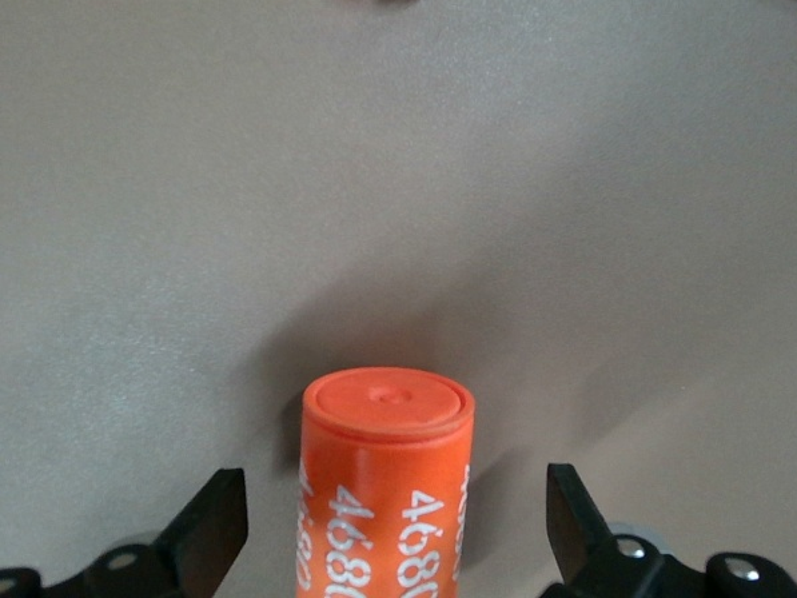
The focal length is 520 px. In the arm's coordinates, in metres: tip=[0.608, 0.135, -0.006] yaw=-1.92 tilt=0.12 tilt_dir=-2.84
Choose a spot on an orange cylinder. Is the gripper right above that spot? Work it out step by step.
Orange cylinder: pixel (385, 485)
Spot straight below the gripper: (398, 479)
Gap right in the picture ≈ -0.003 m
Gap up in the picture ≈ 0.021 m
Picture right, in the arm's axes = (cos(yaw), sin(yaw)) = (cos(-1.92), sin(-1.92)) = (-0.342, -0.940)
Picture up, in the arm's axes = (-sin(yaw), cos(yaw)) = (0.940, -0.342)
Move = gap right · picture right + gap up · picture up = -0.003 · (-0.342, -0.940) + 0.021 · (0.940, -0.342) = (0.021, -0.004) m
New position = tip + move = (0.608, 0.135) + (0.021, -0.004) = (0.629, 0.131) m
Distance to move = √(0.021² + (-0.004)²) = 0.021 m
Lined up (within 0.02 m)? 0.021 ≥ 0.02, so no
